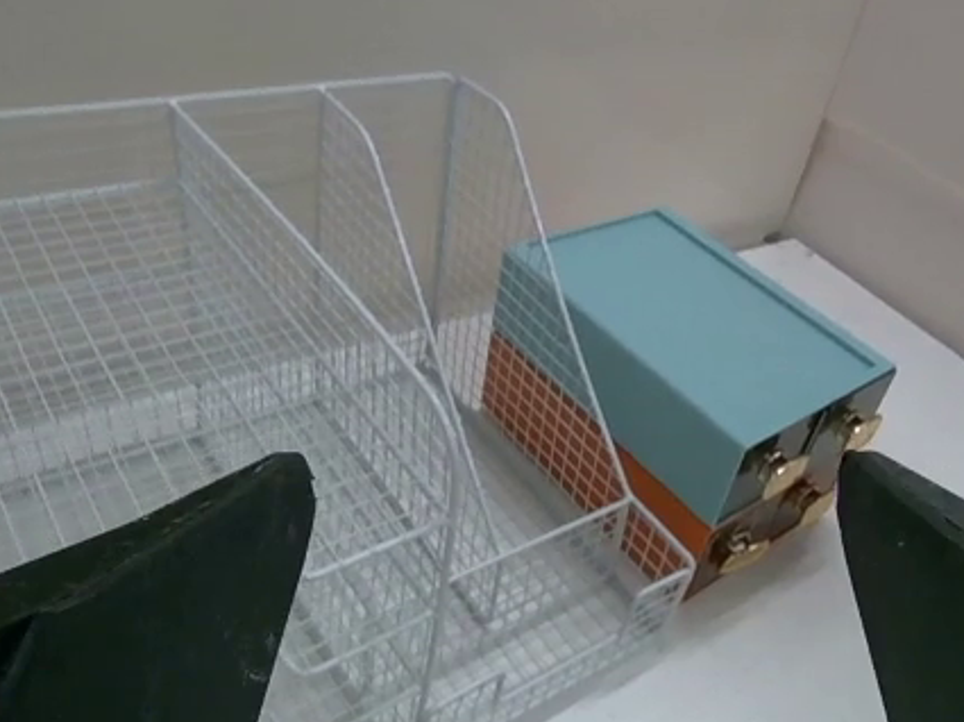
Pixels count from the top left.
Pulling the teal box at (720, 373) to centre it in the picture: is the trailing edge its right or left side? Right.
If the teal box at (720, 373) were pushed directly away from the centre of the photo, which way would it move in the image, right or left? Right.
